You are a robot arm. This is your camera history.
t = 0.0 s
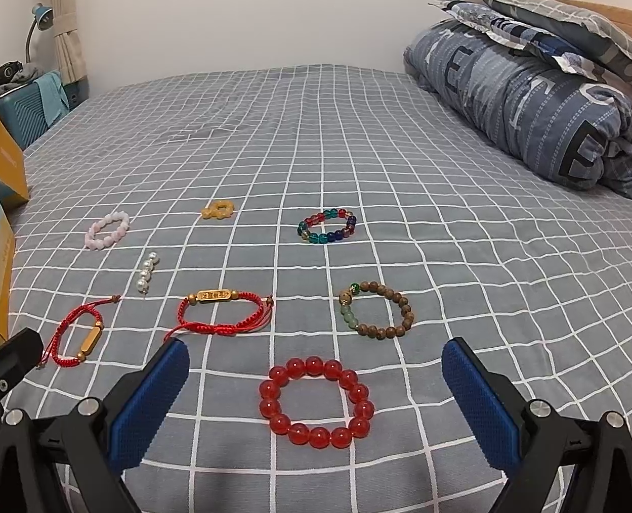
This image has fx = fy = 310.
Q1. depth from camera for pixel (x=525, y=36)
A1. 447mm

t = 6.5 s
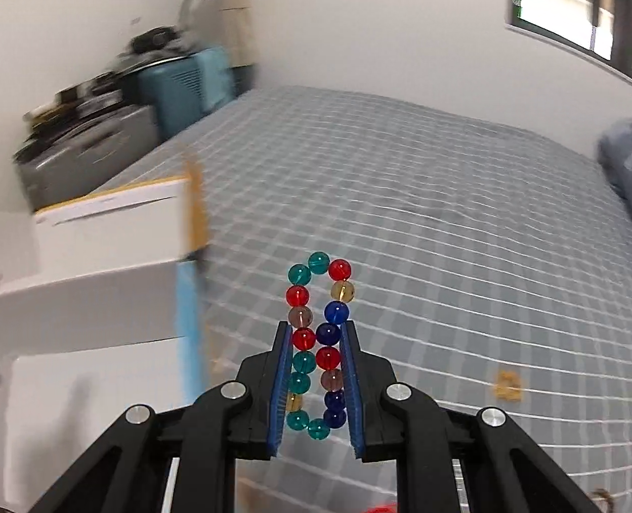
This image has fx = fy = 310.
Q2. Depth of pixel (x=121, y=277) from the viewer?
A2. 260mm

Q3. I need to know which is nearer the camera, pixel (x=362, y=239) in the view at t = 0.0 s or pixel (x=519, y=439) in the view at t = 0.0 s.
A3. Pixel (x=519, y=439) in the view at t = 0.0 s

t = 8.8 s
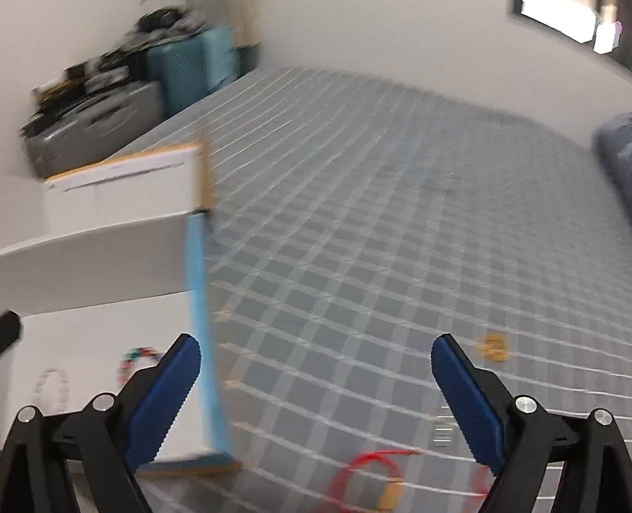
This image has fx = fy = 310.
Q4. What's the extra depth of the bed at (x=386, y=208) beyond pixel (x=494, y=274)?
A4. 111mm

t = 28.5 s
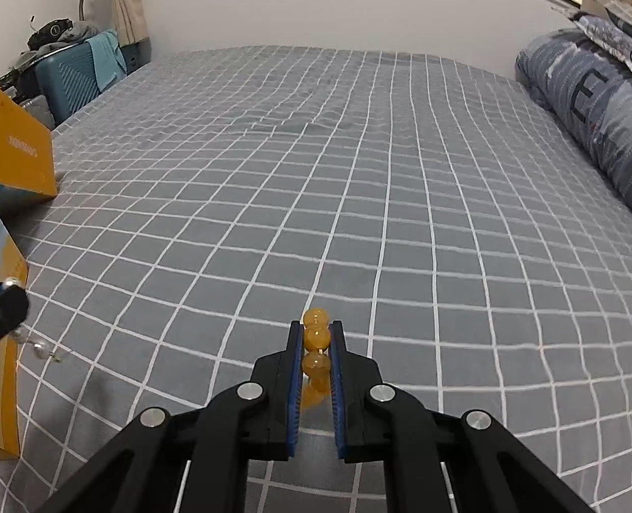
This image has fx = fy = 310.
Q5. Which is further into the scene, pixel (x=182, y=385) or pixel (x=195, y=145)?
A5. Pixel (x=195, y=145)

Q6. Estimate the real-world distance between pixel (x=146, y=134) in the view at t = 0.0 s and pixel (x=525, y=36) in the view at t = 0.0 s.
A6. 954mm

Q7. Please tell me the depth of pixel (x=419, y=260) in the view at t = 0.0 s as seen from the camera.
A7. 304mm

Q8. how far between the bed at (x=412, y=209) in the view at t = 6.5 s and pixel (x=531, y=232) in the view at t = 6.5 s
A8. 275mm

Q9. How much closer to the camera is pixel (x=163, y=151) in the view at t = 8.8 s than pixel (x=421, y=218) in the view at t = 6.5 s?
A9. 92mm

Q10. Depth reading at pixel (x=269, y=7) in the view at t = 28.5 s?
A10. 815mm

